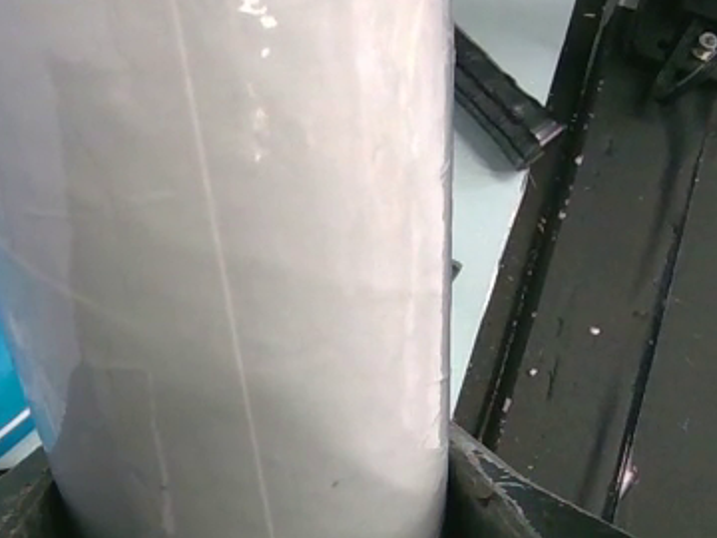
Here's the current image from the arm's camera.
[INFO] farther one between the surface at column 48, row 479 and the surface at column 490, row 96: surface at column 490, row 96
[INFO] the surface at column 588, row 206 range from camera (cm): 41.2
[INFO] the surface at column 588, row 206 → the surface at column 281, row 313 length (cm): 35.3
[INFO] distance between the surface at column 490, row 96 and the surface at column 48, row 479 (cm): 34.2
[INFO] the surface at column 249, row 345 depth (cm): 8.4
[INFO] Euclidean distance the surface at column 391, row 188 to the surface at column 405, row 401 (cm): 2.8
[INFO] the surface at column 281, row 313 camera range (cm): 8.4
